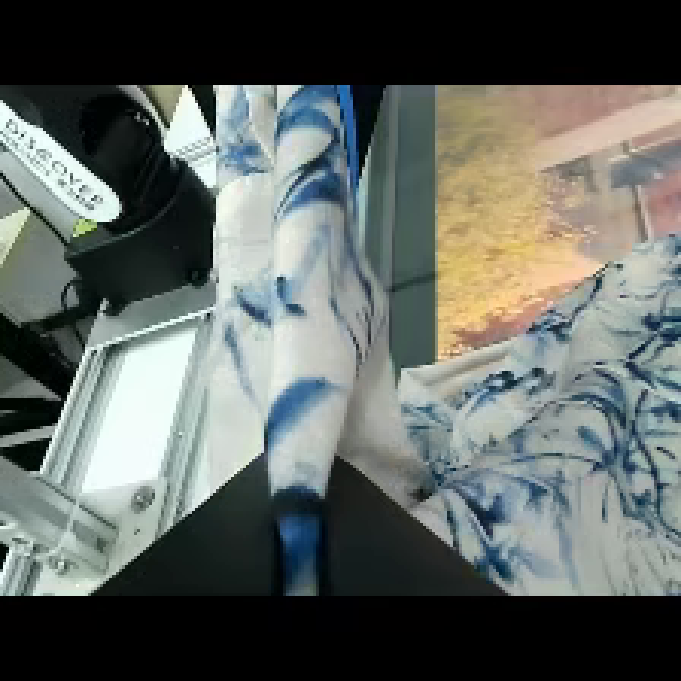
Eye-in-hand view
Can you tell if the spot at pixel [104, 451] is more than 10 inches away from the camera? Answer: Yes
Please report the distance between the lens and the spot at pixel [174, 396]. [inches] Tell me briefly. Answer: Maybe 23.2 inches.
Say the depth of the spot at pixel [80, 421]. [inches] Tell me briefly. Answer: 24.6 inches or so.
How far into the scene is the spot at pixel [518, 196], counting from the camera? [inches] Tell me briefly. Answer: Close to 20.5 inches.
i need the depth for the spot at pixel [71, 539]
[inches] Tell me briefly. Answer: It's about 18.4 inches away.
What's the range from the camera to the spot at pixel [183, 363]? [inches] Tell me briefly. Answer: 24.0 inches or so.
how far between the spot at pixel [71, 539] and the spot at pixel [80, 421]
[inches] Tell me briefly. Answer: About 6.9 inches apart.
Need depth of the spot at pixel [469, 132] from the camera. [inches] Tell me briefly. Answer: Maybe 23.6 inches.
